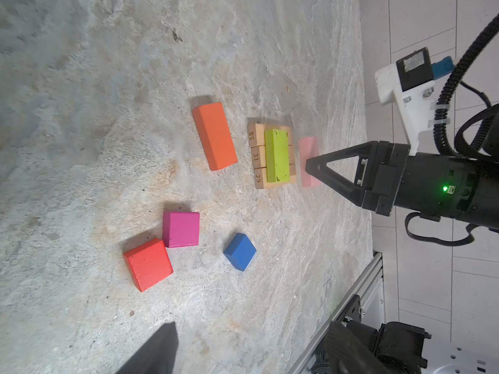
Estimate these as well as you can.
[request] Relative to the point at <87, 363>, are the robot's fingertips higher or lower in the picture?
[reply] higher
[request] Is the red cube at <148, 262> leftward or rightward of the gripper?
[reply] left
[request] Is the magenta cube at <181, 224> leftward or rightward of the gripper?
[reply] left
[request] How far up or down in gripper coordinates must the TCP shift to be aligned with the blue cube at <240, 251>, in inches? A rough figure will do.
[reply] down 3
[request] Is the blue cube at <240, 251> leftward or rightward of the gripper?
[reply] left
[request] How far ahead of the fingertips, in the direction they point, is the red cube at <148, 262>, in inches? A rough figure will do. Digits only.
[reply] 3
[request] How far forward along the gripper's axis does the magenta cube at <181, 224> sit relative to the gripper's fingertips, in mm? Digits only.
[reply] 111
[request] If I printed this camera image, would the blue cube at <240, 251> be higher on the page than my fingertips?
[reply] yes
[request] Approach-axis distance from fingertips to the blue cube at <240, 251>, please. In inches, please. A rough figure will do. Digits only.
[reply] 6
